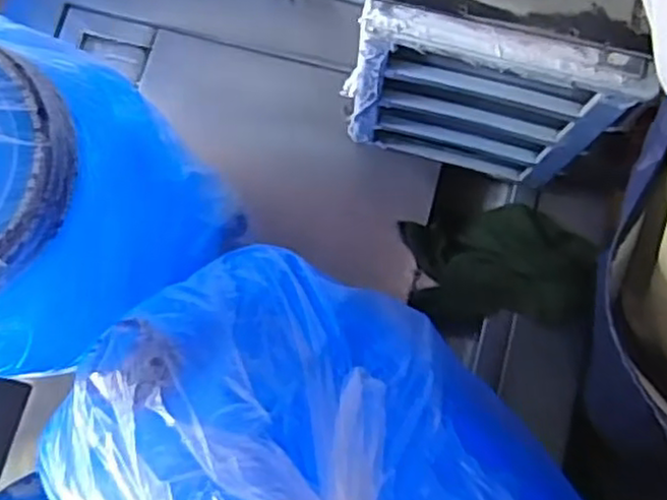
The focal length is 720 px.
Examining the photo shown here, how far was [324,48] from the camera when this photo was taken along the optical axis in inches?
29.88

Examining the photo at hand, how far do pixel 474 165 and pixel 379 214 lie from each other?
0.109 meters

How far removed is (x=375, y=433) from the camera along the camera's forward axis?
33.0cm

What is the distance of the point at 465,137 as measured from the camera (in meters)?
0.662

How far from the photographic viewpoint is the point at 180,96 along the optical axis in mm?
755

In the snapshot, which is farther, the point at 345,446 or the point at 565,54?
the point at 565,54

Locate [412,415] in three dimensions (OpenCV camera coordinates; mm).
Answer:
(39, 81, 360)

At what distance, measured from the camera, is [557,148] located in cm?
60.7

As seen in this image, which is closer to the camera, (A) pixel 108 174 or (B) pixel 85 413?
(B) pixel 85 413

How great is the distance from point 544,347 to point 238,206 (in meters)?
0.328

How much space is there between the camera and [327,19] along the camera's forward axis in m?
0.766

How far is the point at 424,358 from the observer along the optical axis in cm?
38.4

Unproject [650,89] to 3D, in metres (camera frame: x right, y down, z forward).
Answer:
(0.218, -0.110, 0.477)

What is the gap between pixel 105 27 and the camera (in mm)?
773

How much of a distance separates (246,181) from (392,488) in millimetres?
461

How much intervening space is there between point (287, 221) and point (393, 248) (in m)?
0.114

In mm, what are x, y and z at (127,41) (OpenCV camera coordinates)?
(-223, -227, 771)

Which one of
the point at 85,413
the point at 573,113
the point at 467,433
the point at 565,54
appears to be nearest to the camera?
the point at 85,413

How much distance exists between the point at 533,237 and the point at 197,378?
0.491m

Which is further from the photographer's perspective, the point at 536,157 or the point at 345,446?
the point at 536,157

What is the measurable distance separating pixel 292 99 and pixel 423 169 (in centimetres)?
15.9

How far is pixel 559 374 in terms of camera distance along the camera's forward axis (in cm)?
69.6

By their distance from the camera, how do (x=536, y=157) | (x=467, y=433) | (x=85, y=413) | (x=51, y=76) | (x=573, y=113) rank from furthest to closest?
1. (x=536, y=157)
2. (x=573, y=113)
3. (x=467, y=433)
4. (x=51, y=76)
5. (x=85, y=413)
